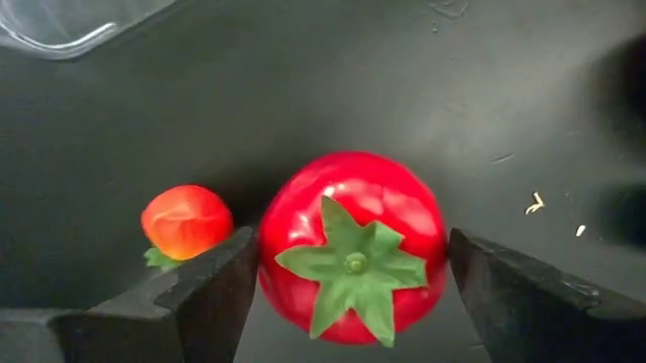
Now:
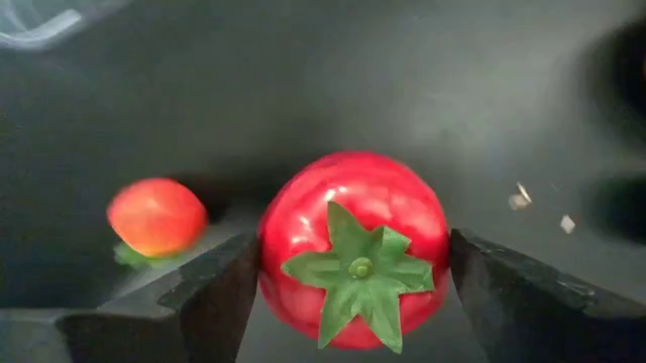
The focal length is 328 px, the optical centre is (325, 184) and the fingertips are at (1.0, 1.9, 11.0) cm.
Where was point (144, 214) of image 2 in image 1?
[175, 219]
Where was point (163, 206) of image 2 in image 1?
[190, 211]
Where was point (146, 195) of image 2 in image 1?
[176, 201]
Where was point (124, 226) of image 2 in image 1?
[154, 231]
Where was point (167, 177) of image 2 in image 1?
[195, 185]
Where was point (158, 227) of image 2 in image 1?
[186, 231]
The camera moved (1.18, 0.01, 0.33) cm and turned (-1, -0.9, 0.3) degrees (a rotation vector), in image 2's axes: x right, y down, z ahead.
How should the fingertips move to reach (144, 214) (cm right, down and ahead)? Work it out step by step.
Same point in image 1: (175, 219)
Lens distortion: small
With the camera's turn undone = (175, 219) rotated by (1, 0.9, -0.3) degrees = (182, 214)
Shift in x = 182 − 144 = 38 px
Pixels from centre = 182 − 325 = -143 px
Depth = (focal length × move right − pixels from centre × move ahead) ÷ shift = (328 × 1.18 − (-143) × 0.33) ÷ 38 = (387.04 − (-47.19)) ÷ 38 = 434.23 ÷ 38 = 11.4 cm
Right of the camera = (x − centre x) × depth ÷ focal length = (144 − 325) × 11.4 ÷ 328 = -6.3 cm
Down from the camera = (y − centre y) × depth ÷ focal length = (214 − 184) × 11.4 ÷ 328 = 1.0 cm
From the fingertips = (right, down, depth) − fingertips = (-6.3, 1.0, 11.4) − (1.0, 1.9, 11.0) = (-7.3, -0.9, 0.4) cm
Between the fingers? no
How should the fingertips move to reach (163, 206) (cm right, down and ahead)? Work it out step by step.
Same point in image 1: (190, 211)
Lens distortion: small
With the camera's turn undone = (190, 211) rotated by (1, 0.9, -0.3) degrees = (196, 206)
Shift in x = 196 − 163 = 33 px
Pixels from centre = 196 − 325 = -129 px
Depth = (focal length × move right − pixels from centre × move ahead) ÷ shift = (328 × 1.18 − (-129) × 0.33) ÷ 33 = (387.04 − (-42.57)) ÷ 33 = 429.61 ÷ 33 = 13.0 cm
Right of the camera = (x − centre x) × depth ÷ focal length = (163 − 325) × 13.0 ÷ 328 = -6.4 cm
Down from the camera = (y − centre y) × depth ÷ focal length = (206 − 184) × 13.0 ÷ 328 = 0.9 cm
From the fingertips = (right, down, depth) − fingertips = (-6.4, 0.9, 13.0) − (1.0, 1.9, 11.0) = (-7.4, -1.0, 2.0) cm
Between the fingers? no
